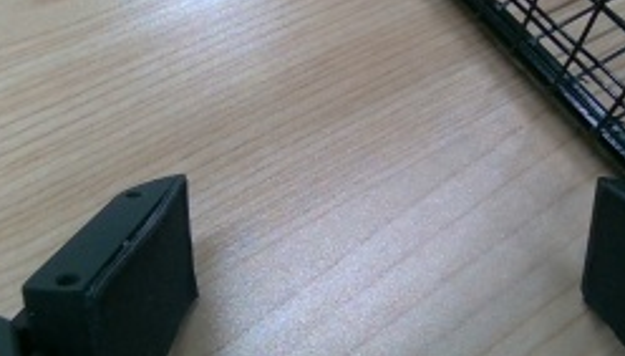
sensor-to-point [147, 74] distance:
5 in
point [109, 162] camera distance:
5 in
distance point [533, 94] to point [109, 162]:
4 in
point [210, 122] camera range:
5 in
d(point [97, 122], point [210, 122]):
1 in
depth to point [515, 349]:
4 in
